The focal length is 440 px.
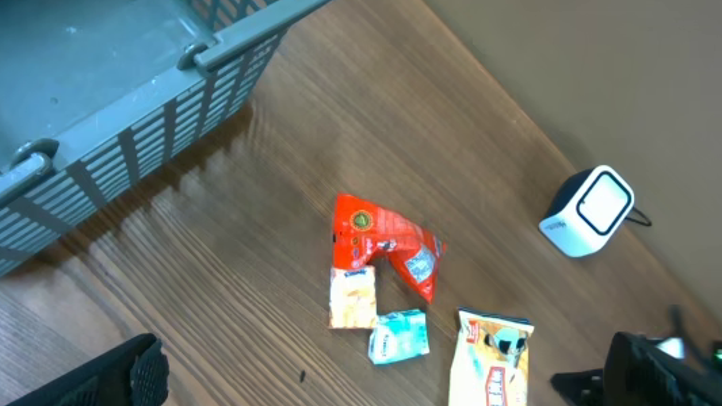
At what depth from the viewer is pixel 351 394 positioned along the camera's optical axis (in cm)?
51.8

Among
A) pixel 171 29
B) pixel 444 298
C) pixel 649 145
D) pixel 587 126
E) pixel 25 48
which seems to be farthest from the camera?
pixel 587 126

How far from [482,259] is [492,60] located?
0.331 m

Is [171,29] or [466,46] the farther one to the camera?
[466,46]

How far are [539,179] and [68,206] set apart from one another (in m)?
0.628

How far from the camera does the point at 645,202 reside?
0.710 meters

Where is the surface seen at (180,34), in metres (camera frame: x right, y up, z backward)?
(-0.207, 0.194, -0.517)

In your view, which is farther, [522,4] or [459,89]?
[459,89]

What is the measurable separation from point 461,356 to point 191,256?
13.94 inches

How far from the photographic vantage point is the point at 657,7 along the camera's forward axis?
508mm

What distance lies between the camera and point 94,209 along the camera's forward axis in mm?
431

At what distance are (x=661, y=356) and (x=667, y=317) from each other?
0.828 m

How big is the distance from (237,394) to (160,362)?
1.404ft

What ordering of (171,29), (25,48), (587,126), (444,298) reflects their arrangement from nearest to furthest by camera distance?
(25,48) < (171,29) < (444,298) < (587,126)

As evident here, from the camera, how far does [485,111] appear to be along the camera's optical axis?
697 mm

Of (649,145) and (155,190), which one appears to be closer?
(155,190)

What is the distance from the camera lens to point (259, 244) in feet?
1.718

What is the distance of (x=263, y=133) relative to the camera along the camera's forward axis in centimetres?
56.0

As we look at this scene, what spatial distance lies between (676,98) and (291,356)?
0.599 m

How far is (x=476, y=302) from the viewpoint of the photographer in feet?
1.987

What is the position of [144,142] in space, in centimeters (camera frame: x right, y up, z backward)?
(-16.7, 4.7, -35.0)

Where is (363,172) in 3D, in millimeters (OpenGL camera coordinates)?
(5, 41, -595)

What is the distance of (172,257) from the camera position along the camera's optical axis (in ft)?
1.602
